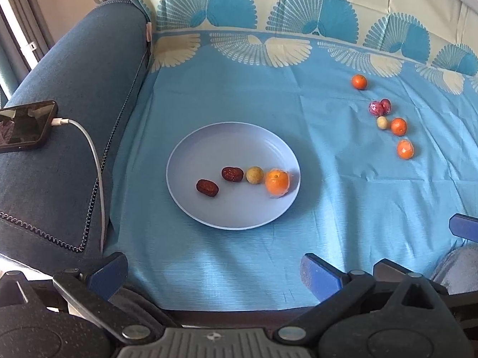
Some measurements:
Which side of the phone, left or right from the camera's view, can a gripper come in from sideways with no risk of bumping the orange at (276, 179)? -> left
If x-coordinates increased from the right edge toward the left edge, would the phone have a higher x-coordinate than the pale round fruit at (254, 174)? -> yes
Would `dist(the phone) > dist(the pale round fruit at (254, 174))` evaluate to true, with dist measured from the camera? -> no
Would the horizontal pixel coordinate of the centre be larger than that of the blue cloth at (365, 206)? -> no
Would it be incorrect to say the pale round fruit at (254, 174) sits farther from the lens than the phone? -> no
